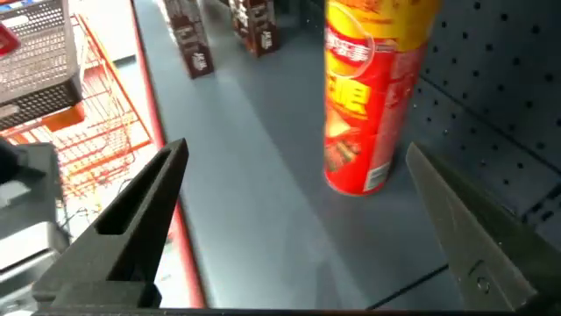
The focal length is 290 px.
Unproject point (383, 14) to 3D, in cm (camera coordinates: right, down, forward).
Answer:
(6.0, -8.4, 16.8)

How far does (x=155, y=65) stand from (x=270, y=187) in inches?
14.34

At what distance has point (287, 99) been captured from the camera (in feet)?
1.404

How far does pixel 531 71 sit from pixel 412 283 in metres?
0.202

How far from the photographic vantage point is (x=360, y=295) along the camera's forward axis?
25.0cm

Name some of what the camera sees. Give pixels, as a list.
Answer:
- red wire cart (83,144)

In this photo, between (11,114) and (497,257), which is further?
(11,114)

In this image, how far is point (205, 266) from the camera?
11.09 inches

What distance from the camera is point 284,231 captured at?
295 millimetres

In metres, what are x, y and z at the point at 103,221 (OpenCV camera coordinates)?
(-0.049, 0.018, 0.078)

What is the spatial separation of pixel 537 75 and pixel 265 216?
0.270 metres

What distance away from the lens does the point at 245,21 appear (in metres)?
0.454

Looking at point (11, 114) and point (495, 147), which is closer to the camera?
point (495, 147)

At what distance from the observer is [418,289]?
249 mm

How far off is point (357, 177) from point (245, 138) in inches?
6.53

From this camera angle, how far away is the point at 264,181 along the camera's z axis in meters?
0.338

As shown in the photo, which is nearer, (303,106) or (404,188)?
(404,188)

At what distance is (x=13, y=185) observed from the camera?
0.470 m
